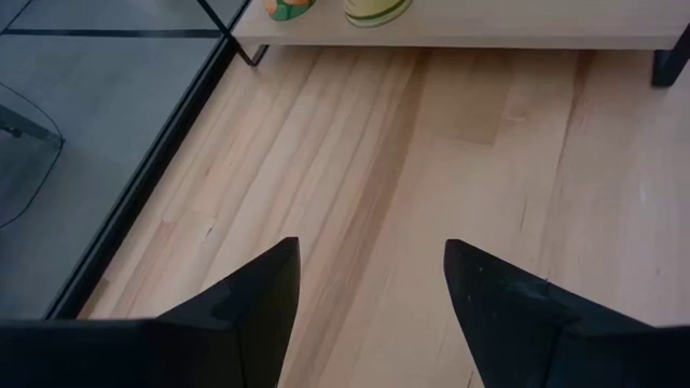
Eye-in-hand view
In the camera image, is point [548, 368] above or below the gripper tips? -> In the camera image, point [548, 368] is below the gripper tips.
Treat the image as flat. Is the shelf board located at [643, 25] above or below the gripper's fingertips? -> In the image, the shelf board located at [643, 25] is above the gripper's fingertips.
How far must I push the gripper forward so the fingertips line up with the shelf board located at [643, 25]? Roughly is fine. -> About 16 cm.
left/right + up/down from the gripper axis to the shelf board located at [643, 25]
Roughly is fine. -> You'd move 18 cm right and 8 cm up.
